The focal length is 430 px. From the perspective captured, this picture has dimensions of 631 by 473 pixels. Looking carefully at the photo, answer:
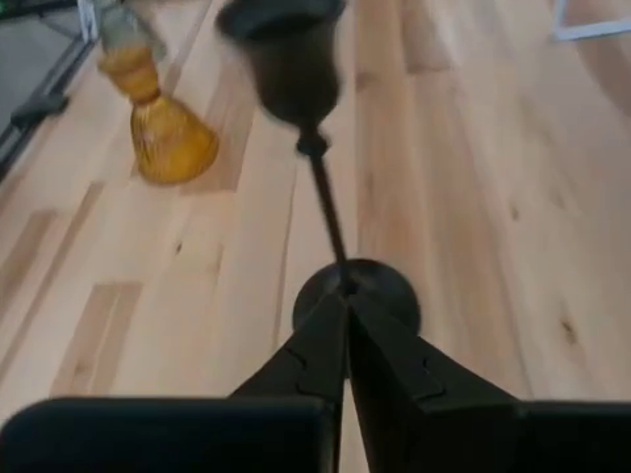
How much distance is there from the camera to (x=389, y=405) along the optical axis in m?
0.069

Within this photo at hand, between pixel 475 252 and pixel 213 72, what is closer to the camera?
pixel 475 252

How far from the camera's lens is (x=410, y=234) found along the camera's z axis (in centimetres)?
25.5

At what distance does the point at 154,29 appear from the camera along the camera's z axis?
510 mm

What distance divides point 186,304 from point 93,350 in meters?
0.059

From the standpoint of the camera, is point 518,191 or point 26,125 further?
point 26,125

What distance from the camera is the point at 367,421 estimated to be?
0.082 meters

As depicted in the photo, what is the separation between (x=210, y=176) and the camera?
0.322 meters

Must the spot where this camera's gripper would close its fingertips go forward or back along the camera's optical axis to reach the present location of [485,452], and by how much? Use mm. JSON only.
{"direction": "back", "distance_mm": 69}

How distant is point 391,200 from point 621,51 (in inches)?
8.60

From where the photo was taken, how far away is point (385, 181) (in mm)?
286

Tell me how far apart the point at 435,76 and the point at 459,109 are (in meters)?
0.047

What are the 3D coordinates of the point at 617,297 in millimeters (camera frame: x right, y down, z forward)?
(148, 30, 210)

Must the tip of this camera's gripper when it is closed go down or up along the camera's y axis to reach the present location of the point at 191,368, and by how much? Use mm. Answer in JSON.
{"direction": "down", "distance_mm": 52}

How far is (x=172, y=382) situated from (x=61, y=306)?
106 mm

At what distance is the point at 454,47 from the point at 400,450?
1.223 feet

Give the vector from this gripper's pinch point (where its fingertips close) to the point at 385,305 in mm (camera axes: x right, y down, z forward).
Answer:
(27, 16, 109)

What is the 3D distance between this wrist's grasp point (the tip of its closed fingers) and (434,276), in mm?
139

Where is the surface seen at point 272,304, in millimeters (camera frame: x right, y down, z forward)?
(-24, 39, 244)

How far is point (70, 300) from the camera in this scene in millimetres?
274

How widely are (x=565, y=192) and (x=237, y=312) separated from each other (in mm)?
205

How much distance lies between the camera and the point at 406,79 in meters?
0.351

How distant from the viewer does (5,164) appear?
0.386 m

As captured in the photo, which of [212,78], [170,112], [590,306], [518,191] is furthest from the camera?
[212,78]

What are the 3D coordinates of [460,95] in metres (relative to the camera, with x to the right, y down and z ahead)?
(0.110, -0.107, 0.325)

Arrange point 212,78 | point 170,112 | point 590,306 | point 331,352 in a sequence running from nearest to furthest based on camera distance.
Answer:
point 331,352
point 590,306
point 170,112
point 212,78

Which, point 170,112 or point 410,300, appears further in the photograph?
point 170,112
